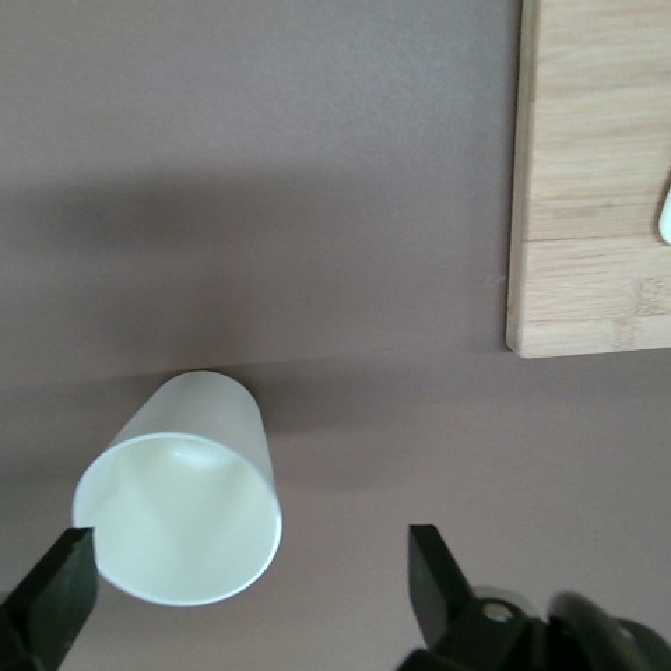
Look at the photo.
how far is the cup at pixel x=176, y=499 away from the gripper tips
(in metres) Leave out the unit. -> 0.100
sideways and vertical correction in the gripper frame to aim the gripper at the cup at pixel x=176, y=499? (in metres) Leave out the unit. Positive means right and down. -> (-0.040, 0.026)
